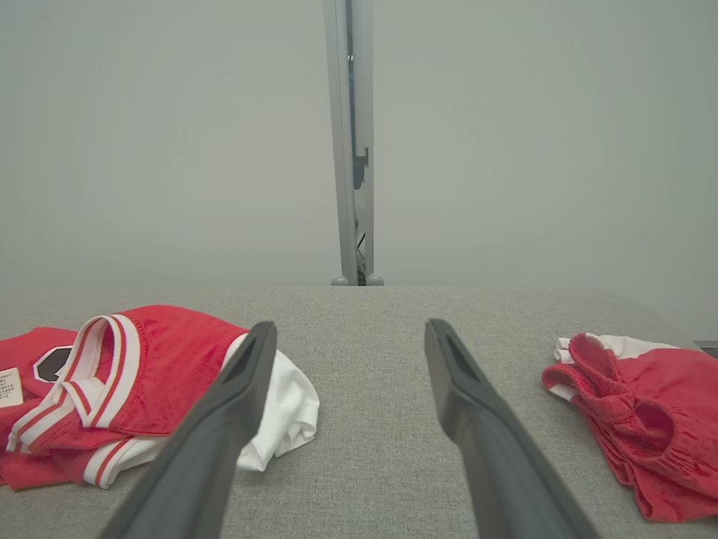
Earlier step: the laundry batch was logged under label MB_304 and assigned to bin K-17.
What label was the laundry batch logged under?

MB_304

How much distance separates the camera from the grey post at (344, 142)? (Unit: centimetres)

70.7 cm

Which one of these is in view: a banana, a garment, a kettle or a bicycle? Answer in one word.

Garment

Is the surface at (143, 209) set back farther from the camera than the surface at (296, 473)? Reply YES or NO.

YES

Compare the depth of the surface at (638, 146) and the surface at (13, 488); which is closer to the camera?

The surface at (13, 488)

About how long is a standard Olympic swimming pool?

A standard Olympic swimming pool is 50 metres long.

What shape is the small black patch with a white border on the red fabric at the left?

An octagon-like shape

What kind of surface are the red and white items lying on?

A grey, fabric-like surface

